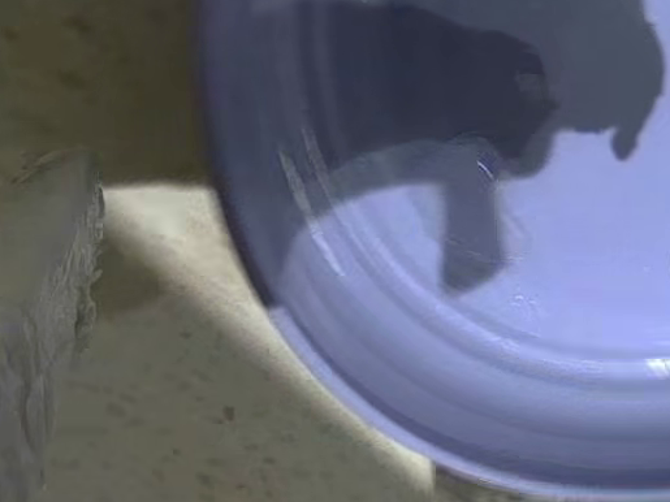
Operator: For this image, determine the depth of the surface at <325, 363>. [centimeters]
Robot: 15.0 centimeters.
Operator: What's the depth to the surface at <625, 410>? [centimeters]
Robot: 18.5 centimeters.
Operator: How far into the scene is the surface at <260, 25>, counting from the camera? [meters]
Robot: 0.128 meters.
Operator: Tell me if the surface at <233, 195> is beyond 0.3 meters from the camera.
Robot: No.
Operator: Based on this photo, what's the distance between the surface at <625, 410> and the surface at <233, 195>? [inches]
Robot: 4.1 inches.
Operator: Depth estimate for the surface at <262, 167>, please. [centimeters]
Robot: 13.7 centimeters.
